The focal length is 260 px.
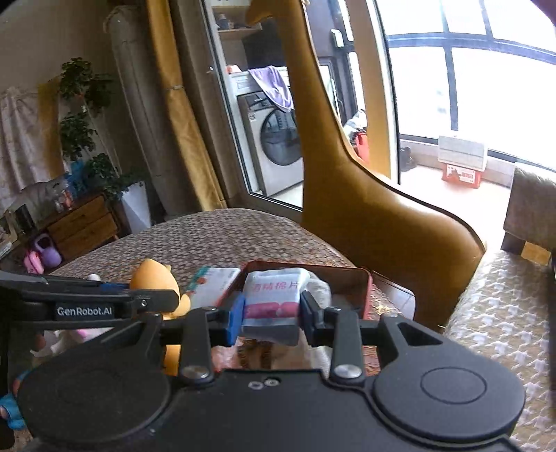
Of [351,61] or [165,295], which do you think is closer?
[165,295]

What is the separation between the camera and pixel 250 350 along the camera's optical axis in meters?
0.28

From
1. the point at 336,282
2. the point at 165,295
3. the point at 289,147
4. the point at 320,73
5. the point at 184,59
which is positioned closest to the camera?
the point at 165,295

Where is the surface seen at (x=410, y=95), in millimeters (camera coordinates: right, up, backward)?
(1227, 1268, -1829)

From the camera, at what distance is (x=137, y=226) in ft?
5.83

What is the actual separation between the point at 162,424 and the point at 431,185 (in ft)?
6.94

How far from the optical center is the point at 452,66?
136.1 centimetres

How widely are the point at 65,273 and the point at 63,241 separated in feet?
3.78

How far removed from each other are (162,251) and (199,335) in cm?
56.8

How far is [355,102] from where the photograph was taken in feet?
7.79

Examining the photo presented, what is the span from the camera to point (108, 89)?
1376 mm

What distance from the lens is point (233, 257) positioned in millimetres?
507

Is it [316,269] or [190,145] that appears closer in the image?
[316,269]

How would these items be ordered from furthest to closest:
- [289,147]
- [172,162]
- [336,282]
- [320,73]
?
[289,147] > [172,162] > [320,73] > [336,282]

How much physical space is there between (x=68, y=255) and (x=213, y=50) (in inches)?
67.47

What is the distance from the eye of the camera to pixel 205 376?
53 mm

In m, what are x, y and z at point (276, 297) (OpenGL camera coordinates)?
(0.001, -0.032, -0.133)

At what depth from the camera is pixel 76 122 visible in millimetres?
1280

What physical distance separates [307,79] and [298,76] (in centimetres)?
3.1

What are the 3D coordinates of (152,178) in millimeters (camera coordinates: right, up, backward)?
(-919, 446, -1769)

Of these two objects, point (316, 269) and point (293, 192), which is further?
point (293, 192)

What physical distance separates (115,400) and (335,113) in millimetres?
813

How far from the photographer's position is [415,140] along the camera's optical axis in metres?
1.98
